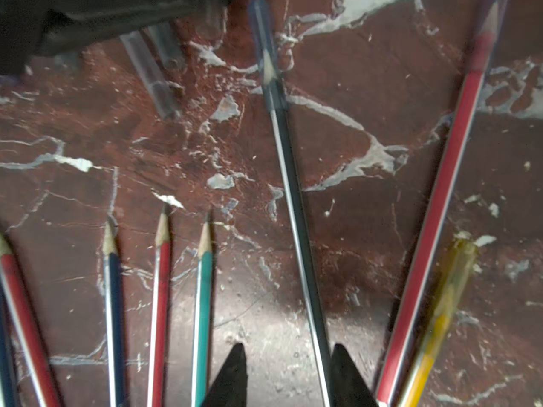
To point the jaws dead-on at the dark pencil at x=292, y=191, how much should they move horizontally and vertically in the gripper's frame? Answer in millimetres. right: 2 and up: 32
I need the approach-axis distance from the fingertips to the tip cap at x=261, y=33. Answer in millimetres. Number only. 84
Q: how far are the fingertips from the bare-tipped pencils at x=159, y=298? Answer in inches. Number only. 3.0
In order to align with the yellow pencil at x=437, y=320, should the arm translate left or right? right
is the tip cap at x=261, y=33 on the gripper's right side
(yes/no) No.
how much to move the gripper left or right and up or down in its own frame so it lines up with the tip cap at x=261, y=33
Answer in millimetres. left: 12 and up: 91
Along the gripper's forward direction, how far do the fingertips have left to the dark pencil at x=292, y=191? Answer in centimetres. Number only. 5.3
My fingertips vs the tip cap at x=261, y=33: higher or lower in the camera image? Lower.
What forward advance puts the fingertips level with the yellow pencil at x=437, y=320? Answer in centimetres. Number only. 2.4
